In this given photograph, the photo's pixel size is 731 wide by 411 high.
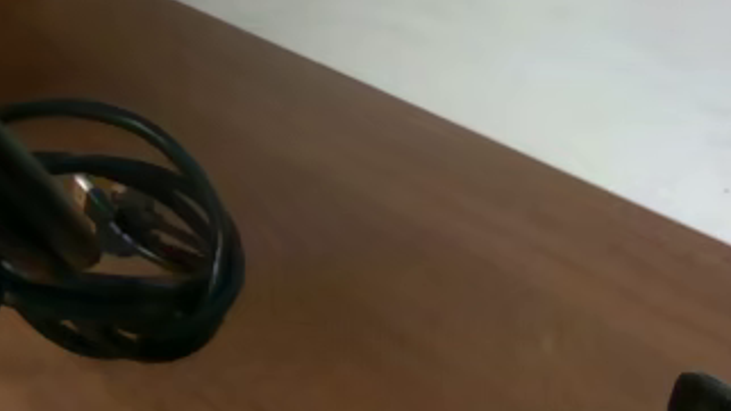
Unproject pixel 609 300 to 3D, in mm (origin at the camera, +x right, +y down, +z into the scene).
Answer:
(196, 76, 620)

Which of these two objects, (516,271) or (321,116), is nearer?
(516,271)

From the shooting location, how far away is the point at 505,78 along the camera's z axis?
2.333 feet

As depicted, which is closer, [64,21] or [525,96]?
[525,96]

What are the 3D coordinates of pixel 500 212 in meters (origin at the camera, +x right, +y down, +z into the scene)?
(0.122, 0.005, 0.688)

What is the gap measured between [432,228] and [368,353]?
5.81 inches

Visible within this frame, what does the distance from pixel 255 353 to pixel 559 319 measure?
24.0 centimetres

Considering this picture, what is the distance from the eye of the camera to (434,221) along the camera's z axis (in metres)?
0.67

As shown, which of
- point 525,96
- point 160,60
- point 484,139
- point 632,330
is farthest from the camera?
point 160,60

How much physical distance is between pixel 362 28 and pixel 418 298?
12.63 inches

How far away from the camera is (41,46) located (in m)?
0.85

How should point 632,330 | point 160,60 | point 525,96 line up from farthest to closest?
point 160,60 > point 525,96 > point 632,330

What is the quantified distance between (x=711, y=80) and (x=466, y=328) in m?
0.28

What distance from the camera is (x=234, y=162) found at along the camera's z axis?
0.72m

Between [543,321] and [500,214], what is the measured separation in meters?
0.12

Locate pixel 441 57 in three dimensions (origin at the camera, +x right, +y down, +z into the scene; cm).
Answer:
(7.6, -15.0, 74.3)

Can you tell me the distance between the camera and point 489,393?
21.66 inches

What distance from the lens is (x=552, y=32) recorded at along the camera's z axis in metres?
0.65

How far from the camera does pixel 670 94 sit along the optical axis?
24.57 inches

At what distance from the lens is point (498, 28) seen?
685 mm

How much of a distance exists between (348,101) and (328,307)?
28.3 cm

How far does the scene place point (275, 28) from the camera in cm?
86.1

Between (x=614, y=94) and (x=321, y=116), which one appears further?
(x=321, y=116)
